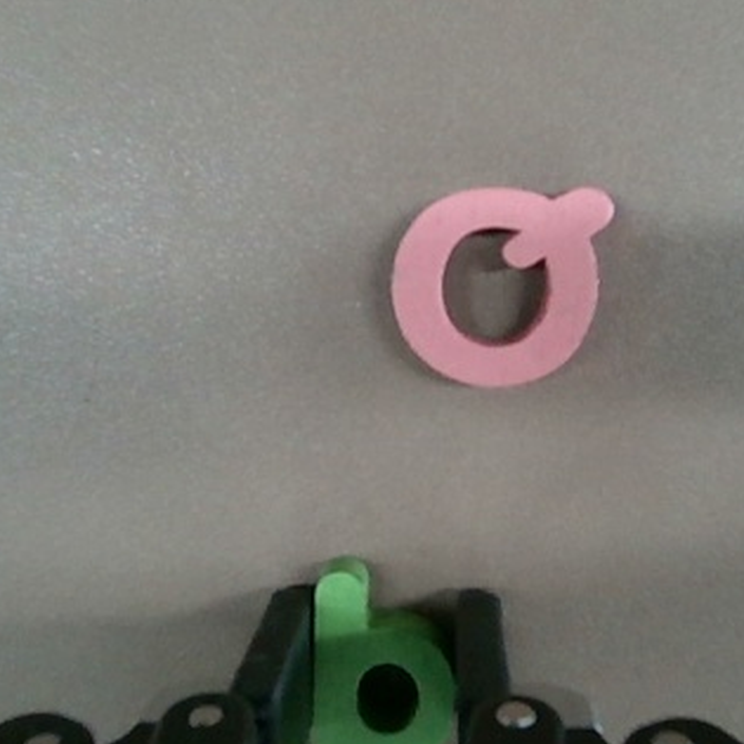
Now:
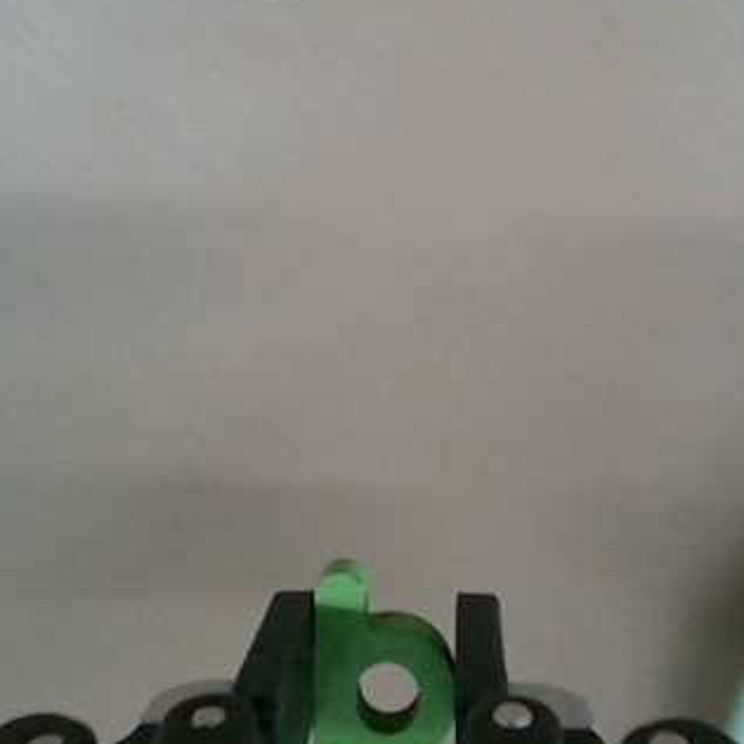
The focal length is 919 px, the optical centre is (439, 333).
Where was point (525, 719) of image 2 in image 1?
on the gripper
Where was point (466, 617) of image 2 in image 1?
on the gripper
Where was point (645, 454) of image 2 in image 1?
out of view
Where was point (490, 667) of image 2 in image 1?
on the gripper
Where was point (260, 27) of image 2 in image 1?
out of view
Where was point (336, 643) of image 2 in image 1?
moved
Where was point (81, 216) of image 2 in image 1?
out of view
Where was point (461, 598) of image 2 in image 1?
on the gripper
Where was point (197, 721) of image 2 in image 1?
on the gripper
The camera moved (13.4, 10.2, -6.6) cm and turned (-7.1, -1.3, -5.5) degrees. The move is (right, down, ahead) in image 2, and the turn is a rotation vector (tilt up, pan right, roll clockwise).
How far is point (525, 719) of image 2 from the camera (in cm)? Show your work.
In image 1: it moves with the camera, so can't triangulate
Estimated depth ~ 11.8 cm
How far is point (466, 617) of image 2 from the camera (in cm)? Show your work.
In image 1: it moves with the camera, so can't triangulate
Estimated depth ~ 15.1 cm
